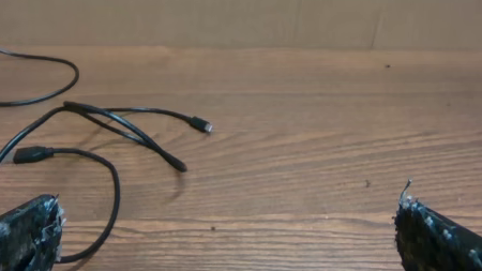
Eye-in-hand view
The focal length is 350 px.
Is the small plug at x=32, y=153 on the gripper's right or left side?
left
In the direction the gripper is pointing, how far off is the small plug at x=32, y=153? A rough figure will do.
approximately 22 cm
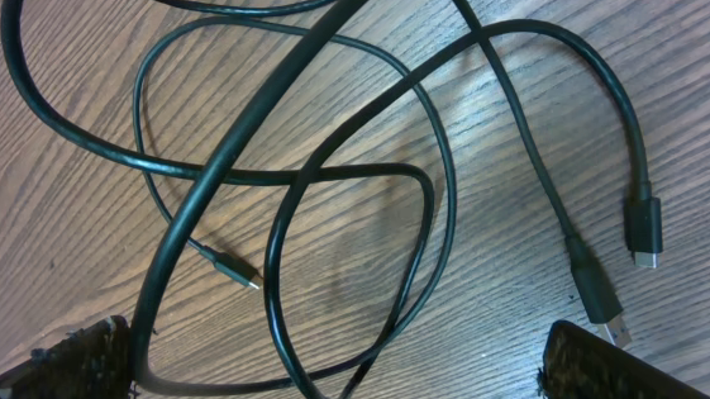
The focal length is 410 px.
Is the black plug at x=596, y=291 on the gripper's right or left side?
right
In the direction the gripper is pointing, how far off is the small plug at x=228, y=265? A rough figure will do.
approximately 13 cm
